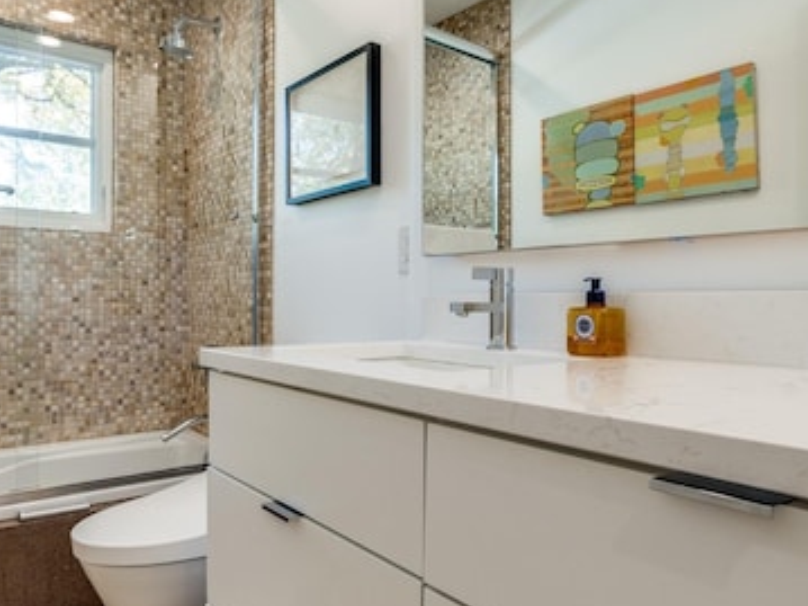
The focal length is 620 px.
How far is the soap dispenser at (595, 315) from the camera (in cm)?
106.9
